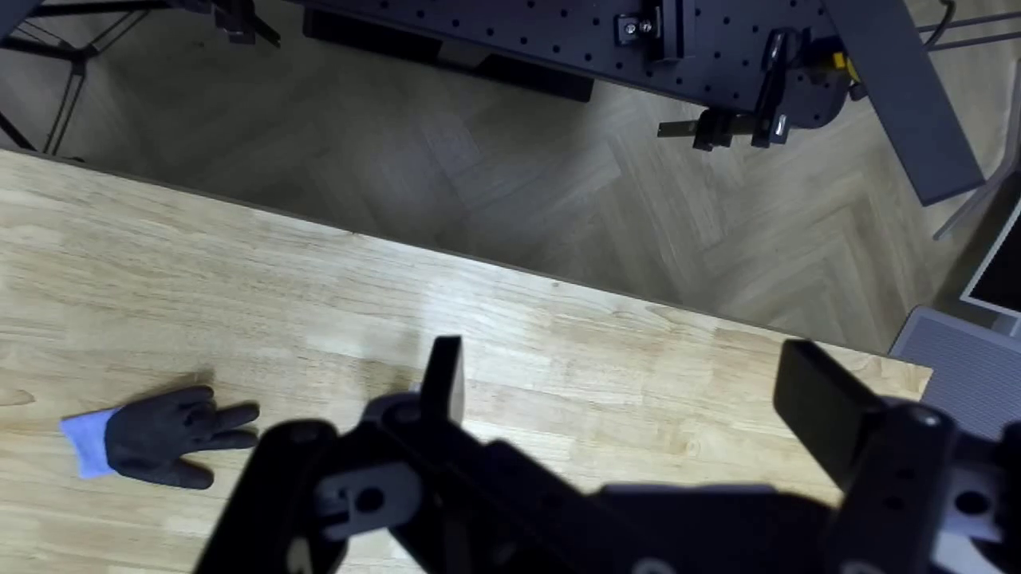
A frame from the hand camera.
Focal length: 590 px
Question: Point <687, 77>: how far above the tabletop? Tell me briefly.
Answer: It's 85 mm up.

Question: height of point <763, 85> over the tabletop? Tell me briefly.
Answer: It's 91 mm up.

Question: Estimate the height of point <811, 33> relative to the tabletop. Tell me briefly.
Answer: It's 100 mm up.

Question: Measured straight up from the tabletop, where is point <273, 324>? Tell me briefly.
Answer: Its height is 0 mm.

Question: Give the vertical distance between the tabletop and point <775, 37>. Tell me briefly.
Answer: Its height is 104 mm.

